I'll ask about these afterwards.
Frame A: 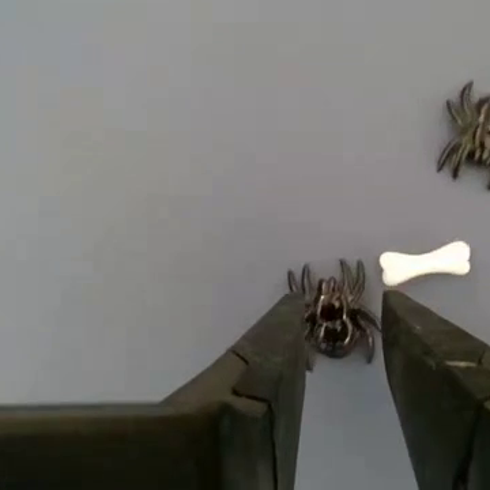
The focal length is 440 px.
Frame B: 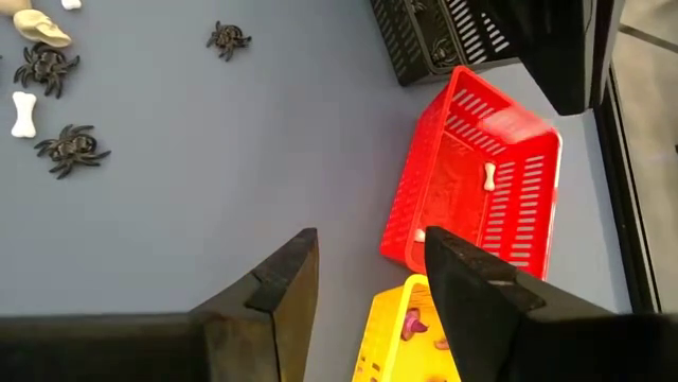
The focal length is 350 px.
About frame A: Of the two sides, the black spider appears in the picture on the right.
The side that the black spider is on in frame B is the left.
